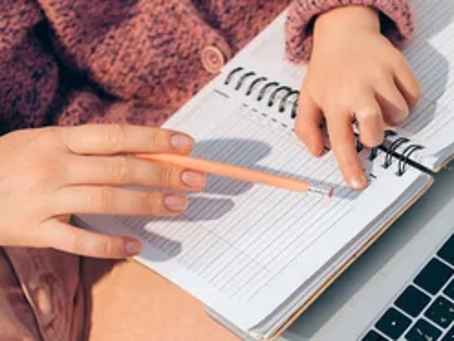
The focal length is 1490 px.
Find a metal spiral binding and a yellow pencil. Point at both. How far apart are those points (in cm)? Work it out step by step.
Metal spiral binding: at (291, 103), depth ≈ 95.8 cm
Yellow pencil: at (238, 173), depth ≈ 89.4 cm
Offset across the image ≈ 5.6 cm
Depth offset = 95.8 - 89.4 = 6.4 cm
Total distance = sqrt(offset across the image^2 + depth offset^2) = sqrt(5.6^2 + 6.4^2) = 8.5 cm
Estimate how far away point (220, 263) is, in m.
0.896
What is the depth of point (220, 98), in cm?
98.1
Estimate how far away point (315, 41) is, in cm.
96.9
